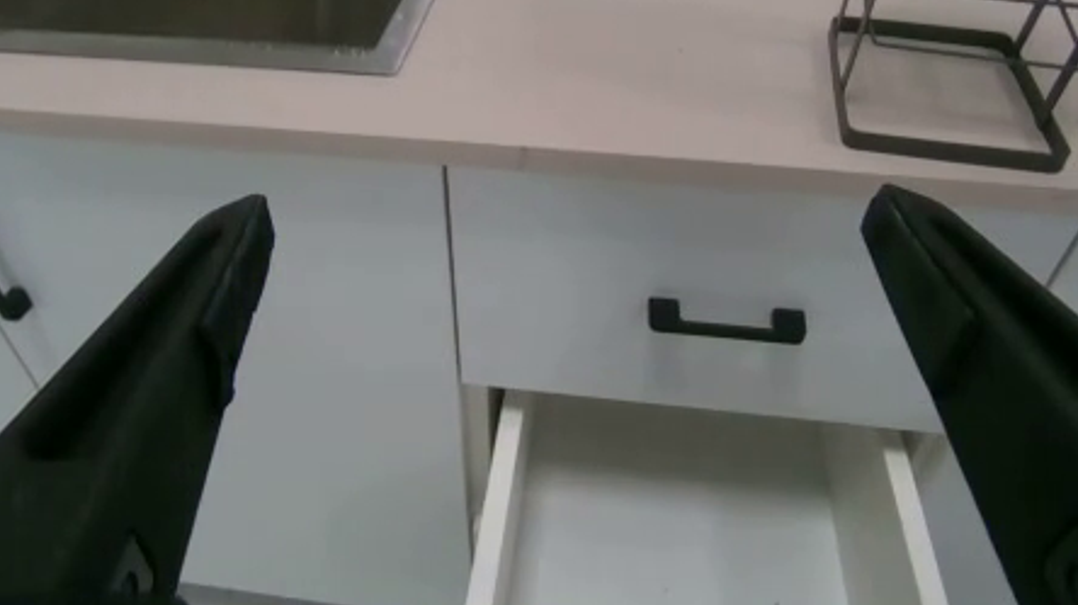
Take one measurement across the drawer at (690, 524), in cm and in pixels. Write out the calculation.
True size ≈ 31.9 cm
Endpoints: (479, 524), (923, 524)
Apparent size = 923 - 479 = 444 px
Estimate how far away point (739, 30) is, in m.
0.55
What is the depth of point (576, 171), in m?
0.44
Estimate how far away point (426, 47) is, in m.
0.52
